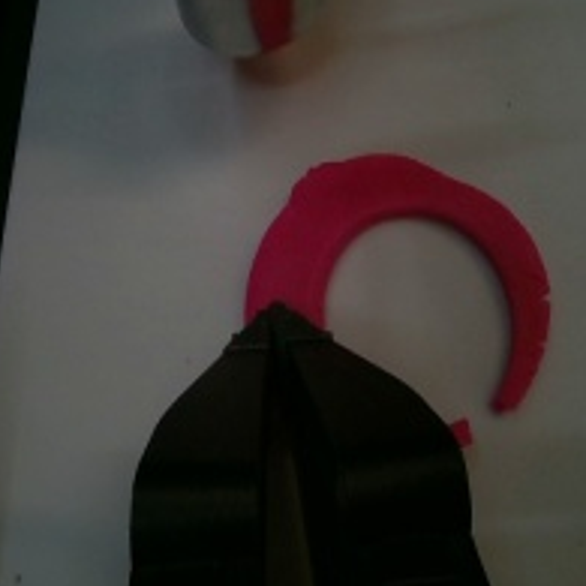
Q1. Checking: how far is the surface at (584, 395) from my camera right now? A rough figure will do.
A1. Looks like 0.14 m.

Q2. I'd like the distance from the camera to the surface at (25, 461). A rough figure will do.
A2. 0.15 m or so.

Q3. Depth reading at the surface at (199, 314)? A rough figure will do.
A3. Somewhere near 0.16 m.

